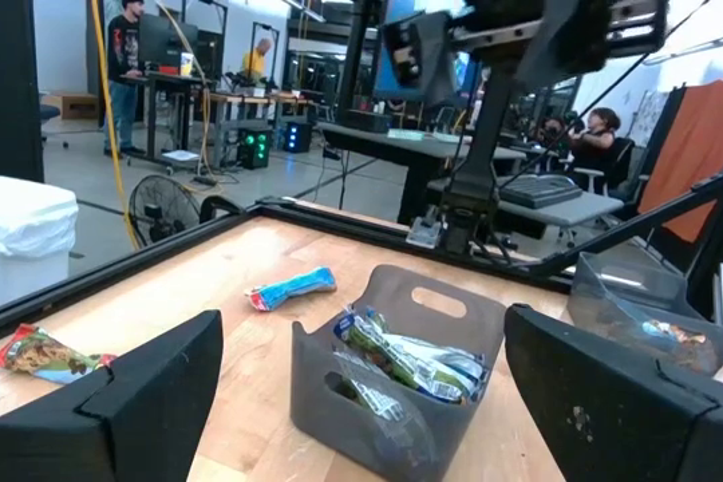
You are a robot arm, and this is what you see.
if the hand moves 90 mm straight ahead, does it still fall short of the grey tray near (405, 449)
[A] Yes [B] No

[A]

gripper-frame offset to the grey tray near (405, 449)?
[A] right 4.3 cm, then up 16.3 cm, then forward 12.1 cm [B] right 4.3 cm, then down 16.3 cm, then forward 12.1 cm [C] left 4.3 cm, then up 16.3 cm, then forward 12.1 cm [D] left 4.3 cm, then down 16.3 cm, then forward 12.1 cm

[B]

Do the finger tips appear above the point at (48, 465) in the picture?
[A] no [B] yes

[B]

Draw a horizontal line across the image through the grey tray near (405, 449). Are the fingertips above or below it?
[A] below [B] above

[B]

